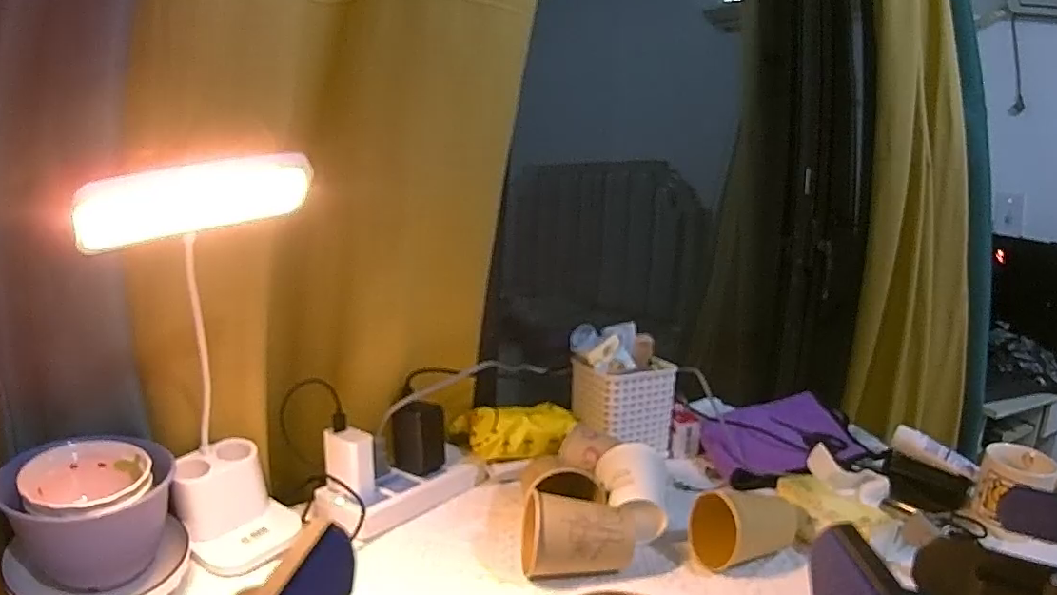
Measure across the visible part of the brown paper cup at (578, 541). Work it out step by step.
True size ≈ 5.9 cm
Edge pixels: (578, 500), (578, 574)
Apparent size = 574 − 500 = 74 px
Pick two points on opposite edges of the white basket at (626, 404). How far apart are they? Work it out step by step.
True size ≈ 12.1 cm
Edge pixels: (572, 396), (672, 407)
Apparent size = √((672 − 572)² + (407 − 396)²) = 101 px
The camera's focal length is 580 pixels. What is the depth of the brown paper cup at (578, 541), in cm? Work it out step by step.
Distance from the camera = focal length × true size ÷ apparent size = 580 × 5.9 ÷ 74 = 46.2 cm
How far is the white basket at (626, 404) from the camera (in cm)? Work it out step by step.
Distance from the camera = focal length × true size ÷ apparent size = 580 × 12.1 ÷ 101 = 69.5 cm
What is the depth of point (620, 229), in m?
1.165
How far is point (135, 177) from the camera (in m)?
0.235
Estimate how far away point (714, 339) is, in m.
1.395
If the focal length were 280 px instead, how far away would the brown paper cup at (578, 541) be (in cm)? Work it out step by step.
Distance from the camera = focal length × true size ÷ apparent size = 280 × 5.9 ÷ 74 = 22.3 cm
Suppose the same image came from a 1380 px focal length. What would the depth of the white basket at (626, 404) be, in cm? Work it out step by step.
Distance from the camera = focal length × true size ÷ apparent size = 1380 × 12.1 ÷ 101 = 165.3 cm
